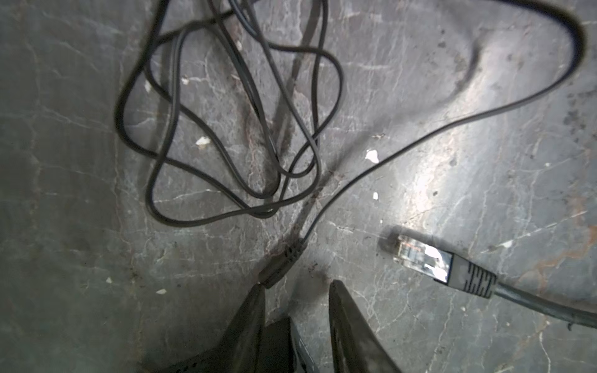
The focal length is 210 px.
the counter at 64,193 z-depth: 3.5 inches
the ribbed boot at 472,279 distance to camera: 3.5 inches
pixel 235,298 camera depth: 4.1 inches
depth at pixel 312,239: 3.8 inches
